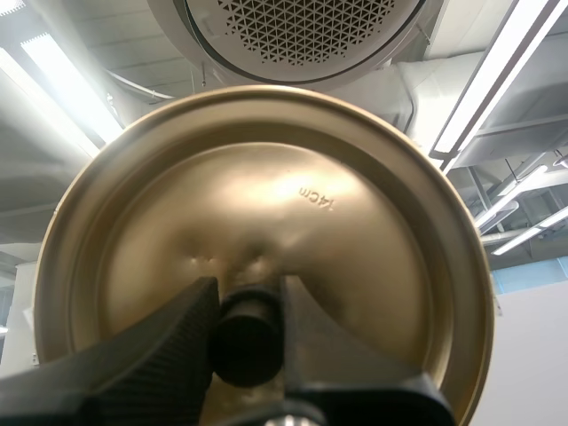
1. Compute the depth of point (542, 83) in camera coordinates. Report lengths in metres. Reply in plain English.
Roughly 1.95 m.
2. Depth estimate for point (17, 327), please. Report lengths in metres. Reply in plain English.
Depth: 3.66 m.
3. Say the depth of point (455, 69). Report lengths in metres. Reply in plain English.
The depth is 2.05 m.
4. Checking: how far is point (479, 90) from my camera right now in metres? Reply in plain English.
It's about 1.64 m away.
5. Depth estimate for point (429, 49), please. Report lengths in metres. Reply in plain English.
Estimated at 2.04 m.
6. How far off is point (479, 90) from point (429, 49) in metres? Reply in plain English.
Best guess: 0.57 m.
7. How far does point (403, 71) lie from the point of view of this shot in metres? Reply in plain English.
About 2.03 m from the camera.
